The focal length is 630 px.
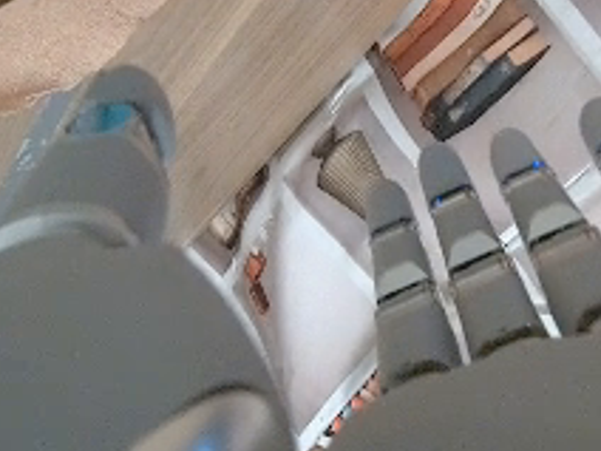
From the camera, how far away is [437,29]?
521mm

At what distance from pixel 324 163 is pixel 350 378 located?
217 millimetres

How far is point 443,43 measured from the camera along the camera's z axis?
0.518 meters

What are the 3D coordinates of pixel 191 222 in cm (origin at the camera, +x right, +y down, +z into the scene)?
(-11.1, -0.5, 72.3)

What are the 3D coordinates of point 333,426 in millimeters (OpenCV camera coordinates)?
(42, 202, 712)

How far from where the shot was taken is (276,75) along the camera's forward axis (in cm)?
52.3

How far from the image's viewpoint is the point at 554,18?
446 mm

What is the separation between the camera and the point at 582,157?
0.443 meters

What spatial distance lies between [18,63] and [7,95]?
0.021 meters

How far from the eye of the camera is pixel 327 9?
473mm

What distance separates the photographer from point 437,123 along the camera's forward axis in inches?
20.53

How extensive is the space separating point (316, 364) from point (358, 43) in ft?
1.064

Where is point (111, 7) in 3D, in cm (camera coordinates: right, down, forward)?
(-9.5, -10.6, 35.0)

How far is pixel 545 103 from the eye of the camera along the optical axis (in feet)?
1.509

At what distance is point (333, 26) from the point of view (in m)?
0.496
